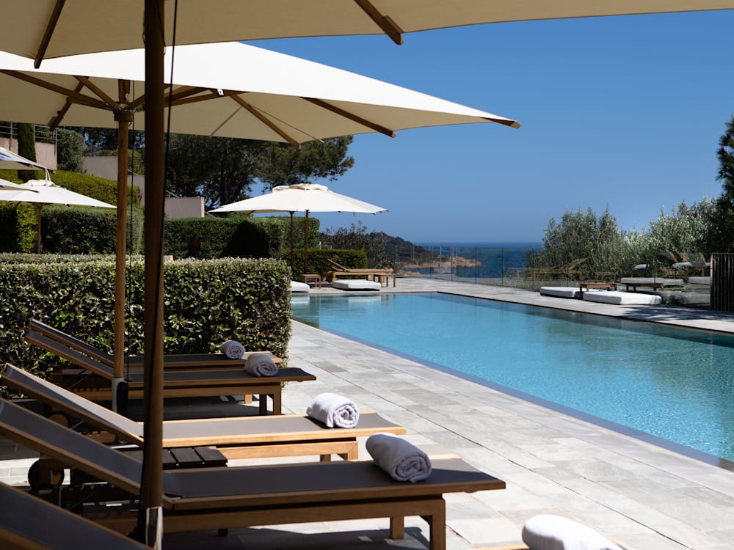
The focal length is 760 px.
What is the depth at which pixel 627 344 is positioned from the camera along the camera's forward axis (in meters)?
12.6

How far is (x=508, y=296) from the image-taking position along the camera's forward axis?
20094 millimetres

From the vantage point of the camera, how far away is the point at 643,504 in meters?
4.39

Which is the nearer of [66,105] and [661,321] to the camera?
[66,105]

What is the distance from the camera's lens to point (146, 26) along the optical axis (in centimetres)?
227

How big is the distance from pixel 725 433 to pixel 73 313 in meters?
6.24

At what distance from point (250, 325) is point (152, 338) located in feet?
18.8

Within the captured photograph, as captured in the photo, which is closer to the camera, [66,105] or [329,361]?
[66,105]

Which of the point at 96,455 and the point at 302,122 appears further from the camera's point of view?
the point at 302,122

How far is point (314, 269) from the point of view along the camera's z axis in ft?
81.2

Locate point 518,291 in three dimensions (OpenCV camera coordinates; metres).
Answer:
(4.40, 0.48, 22.02)

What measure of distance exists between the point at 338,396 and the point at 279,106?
224 centimetres

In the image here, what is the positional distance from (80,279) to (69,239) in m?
10.9

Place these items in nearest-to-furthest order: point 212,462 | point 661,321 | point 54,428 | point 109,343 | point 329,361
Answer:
1. point 54,428
2. point 212,462
3. point 109,343
4. point 329,361
5. point 661,321

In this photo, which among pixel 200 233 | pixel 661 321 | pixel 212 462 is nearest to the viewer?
pixel 212 462

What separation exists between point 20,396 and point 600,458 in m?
5.05

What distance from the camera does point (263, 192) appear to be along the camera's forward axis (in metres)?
37.7

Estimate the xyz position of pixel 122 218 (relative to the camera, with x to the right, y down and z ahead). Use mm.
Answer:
(-1797, -412, 5566)

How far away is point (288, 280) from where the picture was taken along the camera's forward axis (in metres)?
8.12

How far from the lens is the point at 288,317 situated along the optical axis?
26.9 feet

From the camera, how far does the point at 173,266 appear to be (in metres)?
7.50

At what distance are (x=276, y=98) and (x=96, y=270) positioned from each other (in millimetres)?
2744

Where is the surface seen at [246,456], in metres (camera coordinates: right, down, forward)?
(-0.71, 1.07, 4.47)
